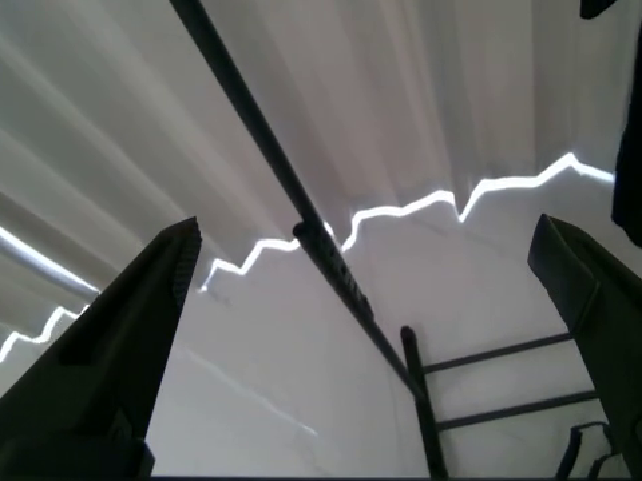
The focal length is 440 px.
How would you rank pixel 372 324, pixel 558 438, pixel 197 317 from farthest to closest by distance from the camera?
pixel 197 317, pixel 558 438, pixel 372 324

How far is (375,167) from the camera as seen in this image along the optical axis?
4.131 ft

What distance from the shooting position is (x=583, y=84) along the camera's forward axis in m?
1.09

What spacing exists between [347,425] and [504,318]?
0.49m

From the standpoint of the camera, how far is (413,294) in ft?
4.10

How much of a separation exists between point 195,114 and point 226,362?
0.74 metres

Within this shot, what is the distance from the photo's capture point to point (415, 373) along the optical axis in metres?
1.10

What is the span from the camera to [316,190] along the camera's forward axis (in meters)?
1.29

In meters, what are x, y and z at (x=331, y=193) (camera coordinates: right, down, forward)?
(0.032, -0.143, 1.320)

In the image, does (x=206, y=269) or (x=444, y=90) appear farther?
(x=206, y=269)

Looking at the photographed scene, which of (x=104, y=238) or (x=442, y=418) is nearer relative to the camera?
(x=442, y=418)

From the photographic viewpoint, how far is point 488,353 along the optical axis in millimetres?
1079

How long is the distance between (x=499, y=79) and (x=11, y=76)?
1.11 metres

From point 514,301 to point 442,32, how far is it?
69.7 cm

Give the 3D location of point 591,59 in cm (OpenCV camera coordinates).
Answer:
(66.5, -44.5, 103.8)

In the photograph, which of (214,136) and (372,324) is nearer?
(372,324)

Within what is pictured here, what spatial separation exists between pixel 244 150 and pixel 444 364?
2.513ft

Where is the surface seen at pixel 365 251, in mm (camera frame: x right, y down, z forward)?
(145, 38, 1383)

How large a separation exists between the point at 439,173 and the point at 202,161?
687 mm

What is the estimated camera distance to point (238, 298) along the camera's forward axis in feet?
4.78

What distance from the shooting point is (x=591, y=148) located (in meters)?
1.22

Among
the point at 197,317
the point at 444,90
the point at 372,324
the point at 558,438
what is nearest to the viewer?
the point at 372,324

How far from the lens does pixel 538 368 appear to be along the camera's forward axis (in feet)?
3.35
